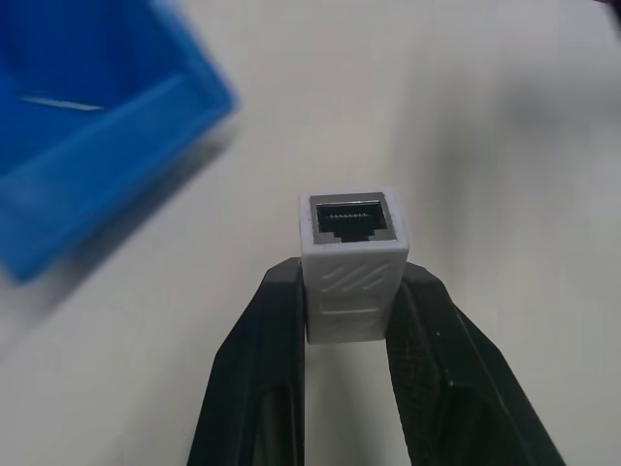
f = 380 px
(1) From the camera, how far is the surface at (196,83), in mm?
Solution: About 168 millimeters
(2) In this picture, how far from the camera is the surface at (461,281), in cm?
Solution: About 15.4 centimeters
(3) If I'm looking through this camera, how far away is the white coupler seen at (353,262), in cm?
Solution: About 7.4 centimeters
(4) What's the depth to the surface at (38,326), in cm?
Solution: About 13.1 centimeters
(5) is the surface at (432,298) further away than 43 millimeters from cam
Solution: Yep
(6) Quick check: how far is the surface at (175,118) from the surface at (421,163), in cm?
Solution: About 12.9 centimeters
